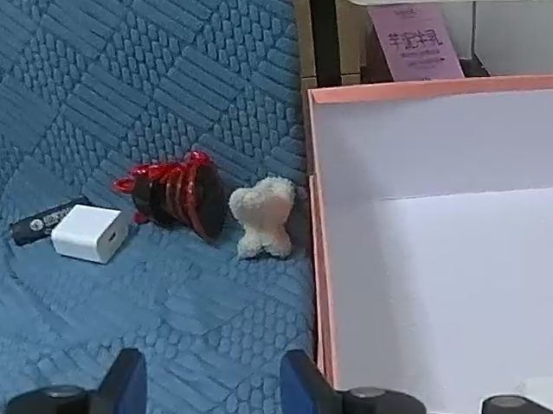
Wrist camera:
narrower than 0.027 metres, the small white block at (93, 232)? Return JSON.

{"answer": false}

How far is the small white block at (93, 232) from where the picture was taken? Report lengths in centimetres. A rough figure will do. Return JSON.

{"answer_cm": 56}

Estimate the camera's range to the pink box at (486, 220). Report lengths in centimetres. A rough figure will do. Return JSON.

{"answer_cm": 52}

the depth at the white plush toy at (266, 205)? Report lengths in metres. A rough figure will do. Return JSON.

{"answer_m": 0.51}

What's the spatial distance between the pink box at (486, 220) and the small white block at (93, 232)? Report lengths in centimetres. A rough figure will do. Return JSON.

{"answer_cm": 35}

